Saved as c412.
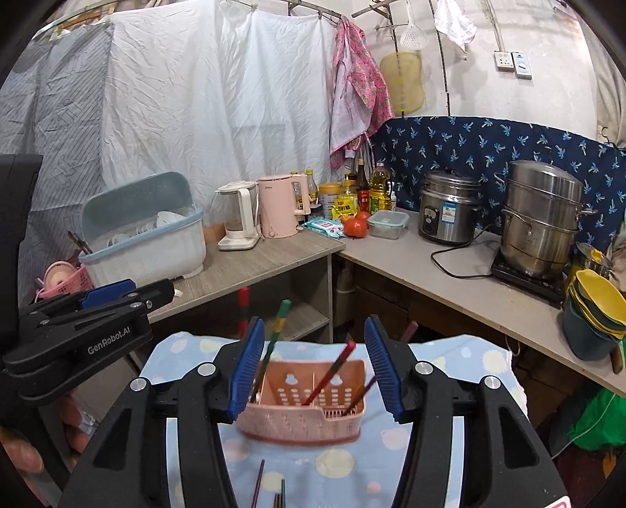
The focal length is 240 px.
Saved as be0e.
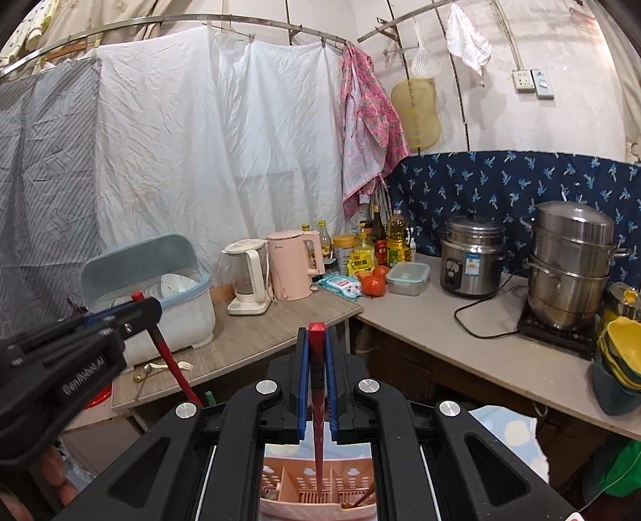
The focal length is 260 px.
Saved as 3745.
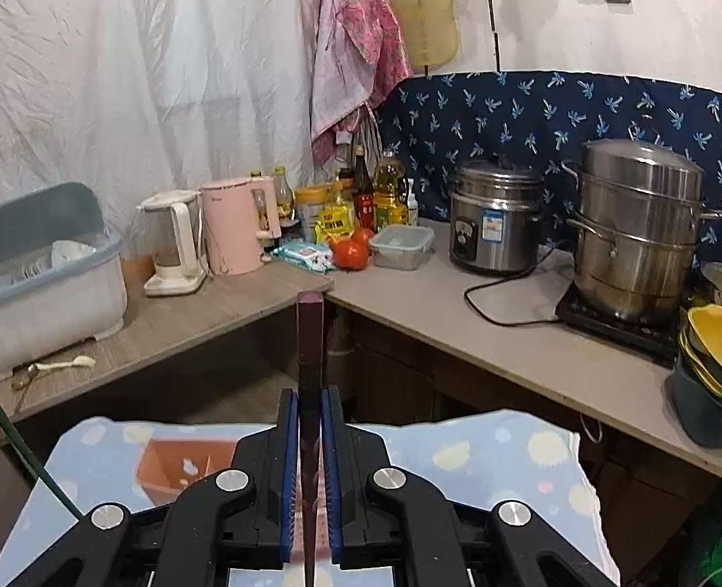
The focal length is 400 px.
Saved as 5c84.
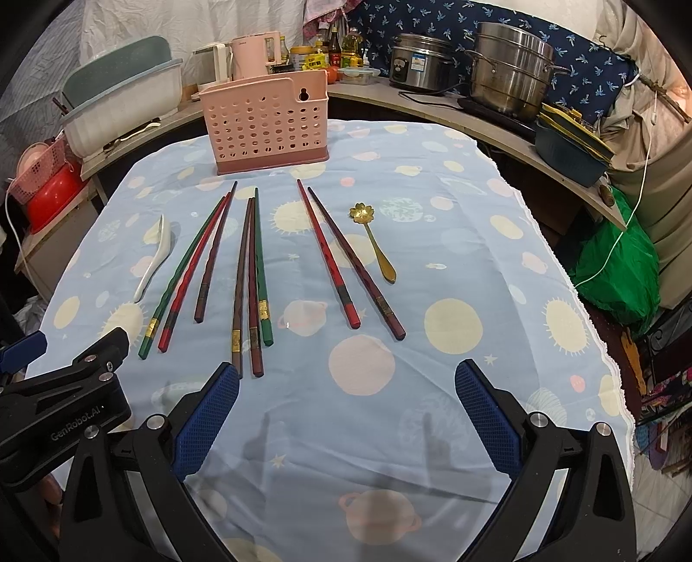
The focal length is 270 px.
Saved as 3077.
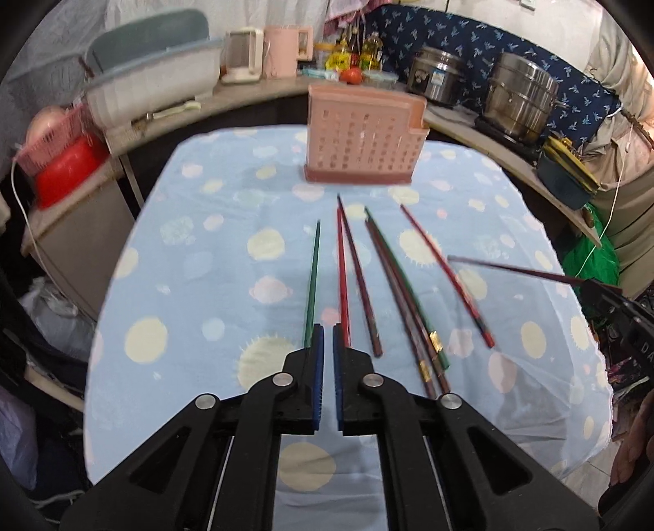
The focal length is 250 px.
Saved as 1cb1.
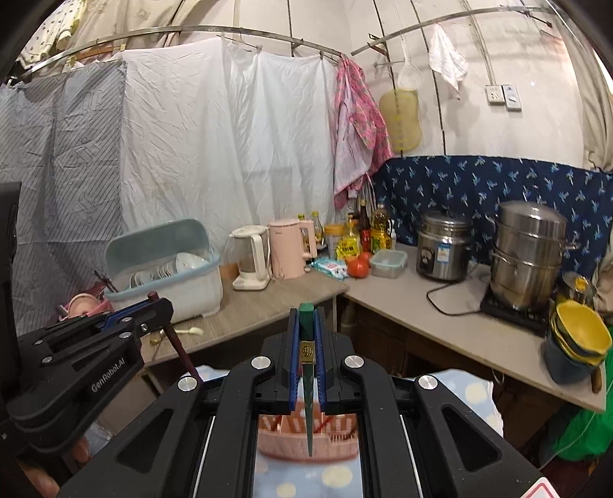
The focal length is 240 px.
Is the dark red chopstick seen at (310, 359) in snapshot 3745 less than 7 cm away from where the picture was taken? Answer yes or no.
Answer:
No.
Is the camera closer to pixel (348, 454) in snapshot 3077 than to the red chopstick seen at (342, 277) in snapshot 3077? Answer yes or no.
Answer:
Yes.
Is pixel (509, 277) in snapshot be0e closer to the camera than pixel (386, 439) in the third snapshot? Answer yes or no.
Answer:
No.
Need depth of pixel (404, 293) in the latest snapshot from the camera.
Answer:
About 84.2 cm.
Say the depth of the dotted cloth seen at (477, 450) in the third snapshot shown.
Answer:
About 49.8 cm.
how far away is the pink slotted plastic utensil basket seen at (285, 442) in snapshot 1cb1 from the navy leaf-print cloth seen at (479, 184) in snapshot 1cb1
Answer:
About 117.4 cm.
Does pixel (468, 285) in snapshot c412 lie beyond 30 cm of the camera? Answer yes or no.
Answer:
Yes.
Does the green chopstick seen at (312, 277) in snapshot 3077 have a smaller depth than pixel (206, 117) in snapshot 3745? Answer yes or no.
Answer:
Yes.
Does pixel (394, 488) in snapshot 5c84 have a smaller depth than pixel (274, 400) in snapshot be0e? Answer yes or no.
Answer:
No.
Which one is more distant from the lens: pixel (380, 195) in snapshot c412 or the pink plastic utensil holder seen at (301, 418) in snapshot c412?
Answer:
Pixel (380, 195) in snapshot c412.
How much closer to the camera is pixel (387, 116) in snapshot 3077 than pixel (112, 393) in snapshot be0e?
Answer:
15.3 cm.
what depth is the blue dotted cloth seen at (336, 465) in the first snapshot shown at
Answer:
About 25.7 cm.
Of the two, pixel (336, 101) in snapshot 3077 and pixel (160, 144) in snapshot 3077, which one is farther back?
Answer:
Pixel (160, 144) in snapshot 3077.
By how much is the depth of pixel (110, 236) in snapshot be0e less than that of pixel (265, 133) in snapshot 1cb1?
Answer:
34.4 cm.
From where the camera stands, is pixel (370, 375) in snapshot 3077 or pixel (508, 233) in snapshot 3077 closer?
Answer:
Pixel (370, 375) in snapshot 3077.
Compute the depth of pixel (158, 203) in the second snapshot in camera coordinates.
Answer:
About 74.6 cm.
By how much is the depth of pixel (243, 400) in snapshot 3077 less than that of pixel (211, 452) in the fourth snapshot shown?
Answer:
7.7 cm.
